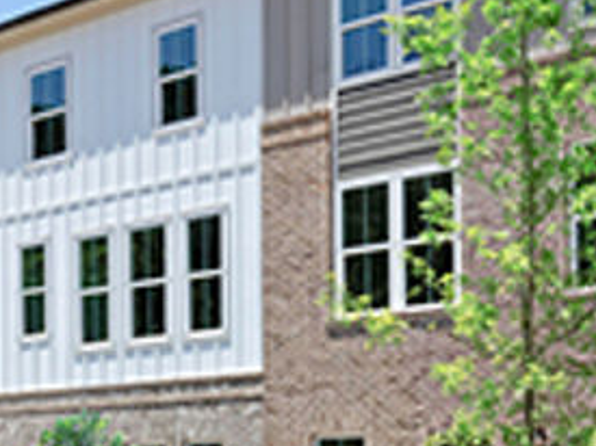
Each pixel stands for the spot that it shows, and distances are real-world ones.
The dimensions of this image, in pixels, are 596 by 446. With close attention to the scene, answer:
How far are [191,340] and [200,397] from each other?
0.91 meters

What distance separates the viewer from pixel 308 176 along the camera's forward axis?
79.3 feet

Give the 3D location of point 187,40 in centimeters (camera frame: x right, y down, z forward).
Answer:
(-179, -297, 2646)

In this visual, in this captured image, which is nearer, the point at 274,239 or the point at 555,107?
the point at 555,107

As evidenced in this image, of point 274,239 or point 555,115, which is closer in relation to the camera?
point 555,115

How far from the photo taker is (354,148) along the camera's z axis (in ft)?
77.2

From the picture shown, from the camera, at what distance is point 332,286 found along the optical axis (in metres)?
23.6

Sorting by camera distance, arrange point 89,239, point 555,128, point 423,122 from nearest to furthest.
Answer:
point 555,128
point 423,122
point 89,239

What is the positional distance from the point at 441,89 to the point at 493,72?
62 centimetres

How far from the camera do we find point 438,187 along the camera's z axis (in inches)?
874

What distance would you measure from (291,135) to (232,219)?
1.84m

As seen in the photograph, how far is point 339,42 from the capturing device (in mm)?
23917

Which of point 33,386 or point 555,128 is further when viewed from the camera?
point 33,386

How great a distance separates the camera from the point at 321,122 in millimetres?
24003

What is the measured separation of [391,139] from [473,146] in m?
6.02

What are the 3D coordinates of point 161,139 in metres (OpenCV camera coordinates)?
(-2.24, -1.37, 26.80)

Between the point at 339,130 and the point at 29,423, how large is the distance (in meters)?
9.12

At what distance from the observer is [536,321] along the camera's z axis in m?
18.2

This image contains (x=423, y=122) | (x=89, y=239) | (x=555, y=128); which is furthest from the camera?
(x=89, y=239)

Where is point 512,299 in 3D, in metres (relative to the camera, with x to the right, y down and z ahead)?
(2.75, 0.99, 21.44)

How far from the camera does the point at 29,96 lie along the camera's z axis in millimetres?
29645

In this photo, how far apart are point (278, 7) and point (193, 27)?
6.65ft

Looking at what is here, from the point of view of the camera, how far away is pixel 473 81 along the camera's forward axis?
665 inches
